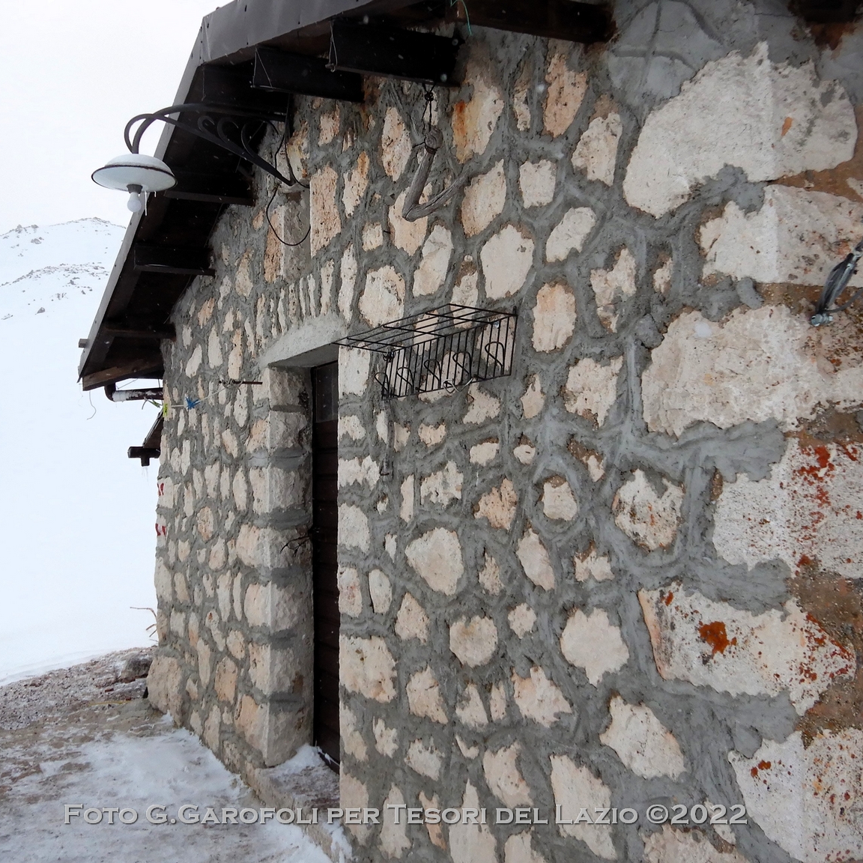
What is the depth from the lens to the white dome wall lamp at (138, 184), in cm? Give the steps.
Opposite edges: (91, 176), (175, 182)
Actual span across the line of sight ≈ 30.9 cm
Span in the image = √((175 - 91)² + (182 - 176)²) = 84 px
Focal length ≈ 850 px
Depth = focal length · actual span / span in the image = 850 · 30.9 / 84 = 312.7 cm
